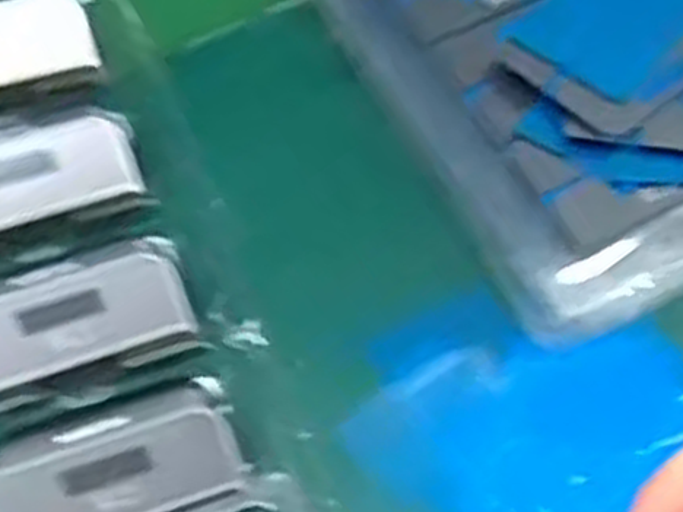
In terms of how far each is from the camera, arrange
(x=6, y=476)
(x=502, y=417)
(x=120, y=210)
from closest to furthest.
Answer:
1. (x=6, y=476)
2. (x=502, y=417)
3. (x=120, y=210)

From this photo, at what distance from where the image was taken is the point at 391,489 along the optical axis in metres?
0.37

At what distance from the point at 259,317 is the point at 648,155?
0.15 m

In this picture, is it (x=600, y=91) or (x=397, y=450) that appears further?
(x=600, y=91)

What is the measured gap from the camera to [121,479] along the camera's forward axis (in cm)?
34.1

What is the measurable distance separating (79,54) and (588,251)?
0.20 metres

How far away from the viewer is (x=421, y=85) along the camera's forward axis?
434 millimetres

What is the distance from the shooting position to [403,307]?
0.39m

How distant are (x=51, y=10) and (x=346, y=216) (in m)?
0.13

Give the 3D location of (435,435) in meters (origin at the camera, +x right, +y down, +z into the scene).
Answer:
(0.031, 0.060, 0.373)

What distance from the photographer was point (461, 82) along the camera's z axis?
0.43 metres

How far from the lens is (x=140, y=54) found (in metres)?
0.46

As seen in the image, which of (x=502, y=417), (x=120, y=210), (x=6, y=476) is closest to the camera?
(x=6, y=476)

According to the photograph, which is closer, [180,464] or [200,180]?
[180,464]

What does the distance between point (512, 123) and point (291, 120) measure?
8.6cm

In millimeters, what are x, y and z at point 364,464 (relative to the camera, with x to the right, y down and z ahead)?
(7, 69, 371)

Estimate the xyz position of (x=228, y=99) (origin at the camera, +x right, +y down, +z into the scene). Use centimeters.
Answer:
(-4.2, -5.9, 45.2)

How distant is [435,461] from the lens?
36.8cm

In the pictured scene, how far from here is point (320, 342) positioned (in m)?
0.39

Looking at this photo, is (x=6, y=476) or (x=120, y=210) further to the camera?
(x=120, y=210)

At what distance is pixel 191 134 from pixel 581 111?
0.15m

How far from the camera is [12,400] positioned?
1.202ft

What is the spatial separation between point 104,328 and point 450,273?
11.8 centimetres
